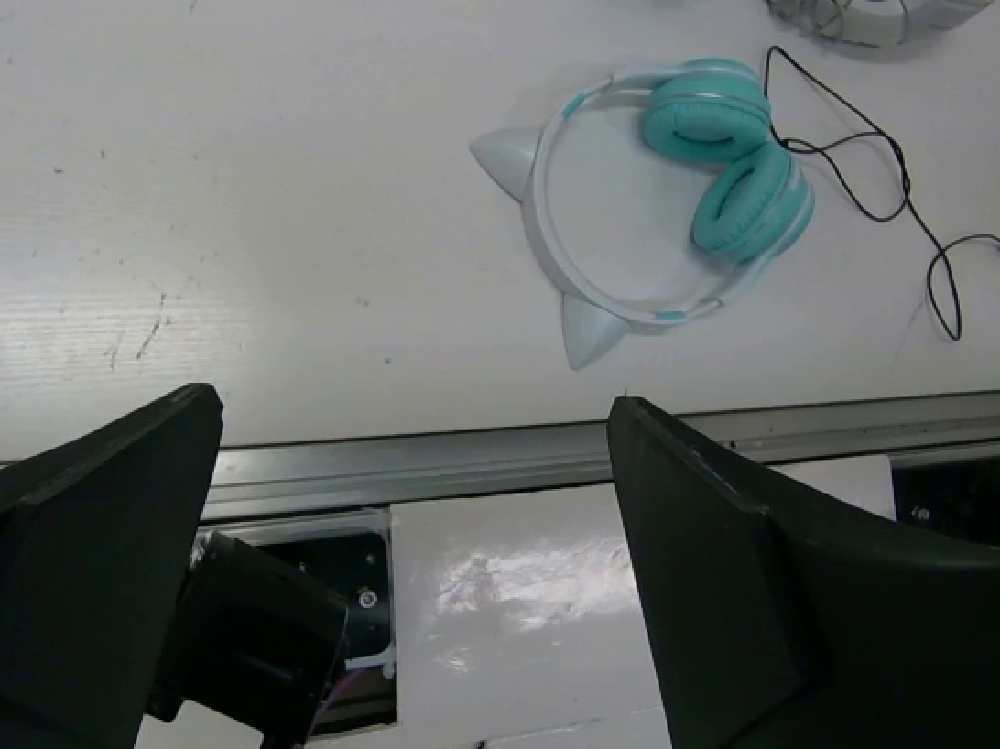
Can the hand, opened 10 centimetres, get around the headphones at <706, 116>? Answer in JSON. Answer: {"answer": false}
